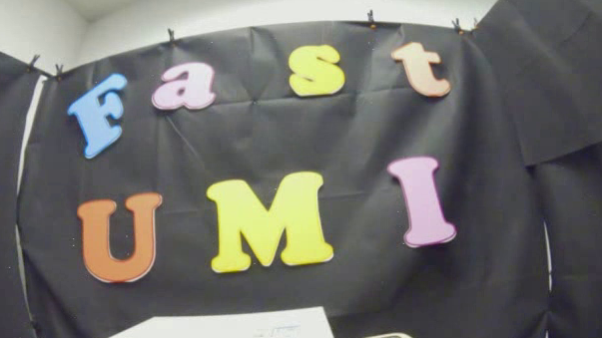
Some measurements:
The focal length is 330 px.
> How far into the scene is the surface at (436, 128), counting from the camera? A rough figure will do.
101 cm.
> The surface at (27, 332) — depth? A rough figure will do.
63 cm.
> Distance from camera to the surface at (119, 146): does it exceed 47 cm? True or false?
True.
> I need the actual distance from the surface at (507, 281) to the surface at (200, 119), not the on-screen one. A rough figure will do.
119 cm.
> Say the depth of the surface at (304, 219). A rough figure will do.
93 cm.
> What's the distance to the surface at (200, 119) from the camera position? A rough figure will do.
104 cm.
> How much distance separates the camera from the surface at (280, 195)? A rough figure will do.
96 cm.
